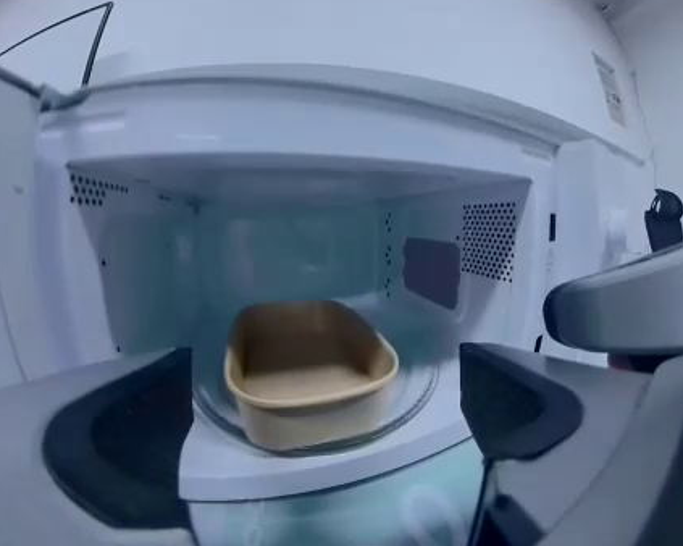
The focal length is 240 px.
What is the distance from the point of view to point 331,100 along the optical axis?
0.321 feet

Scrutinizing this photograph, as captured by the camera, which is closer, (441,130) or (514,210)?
(441,130)

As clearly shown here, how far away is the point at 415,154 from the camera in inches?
4.71

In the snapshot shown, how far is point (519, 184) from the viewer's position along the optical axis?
0.530 feet

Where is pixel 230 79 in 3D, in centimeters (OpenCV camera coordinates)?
(-5.0, -8.4, 8.1)

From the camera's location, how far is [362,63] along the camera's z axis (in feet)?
2.229

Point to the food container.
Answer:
[307,370]

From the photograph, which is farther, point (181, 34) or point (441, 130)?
point (181, 34)

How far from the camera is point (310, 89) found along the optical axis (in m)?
0.093

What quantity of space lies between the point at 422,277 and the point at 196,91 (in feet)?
1.034

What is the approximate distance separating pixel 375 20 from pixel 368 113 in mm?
1062

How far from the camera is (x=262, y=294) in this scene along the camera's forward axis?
395 millimetres

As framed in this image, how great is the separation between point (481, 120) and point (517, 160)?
0.044 meters

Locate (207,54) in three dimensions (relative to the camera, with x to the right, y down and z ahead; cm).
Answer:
(-47.2, -75.0, 56.9)

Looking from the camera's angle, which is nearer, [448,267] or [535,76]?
[448,267]

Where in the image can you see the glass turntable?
(423, 391)

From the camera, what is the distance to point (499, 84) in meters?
0.799

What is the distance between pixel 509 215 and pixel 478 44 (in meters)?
1.246

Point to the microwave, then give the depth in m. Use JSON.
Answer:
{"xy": [301, 99], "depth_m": 0.094}

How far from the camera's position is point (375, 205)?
0.419m
